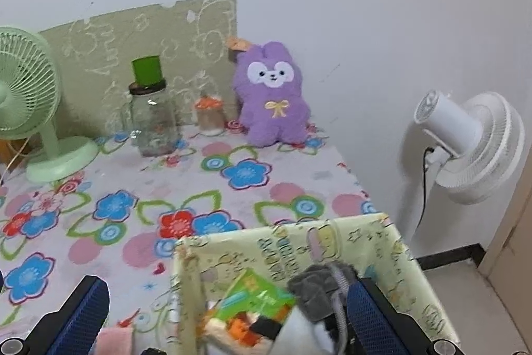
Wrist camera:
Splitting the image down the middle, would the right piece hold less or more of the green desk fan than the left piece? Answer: less
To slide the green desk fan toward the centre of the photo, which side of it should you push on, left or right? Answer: left
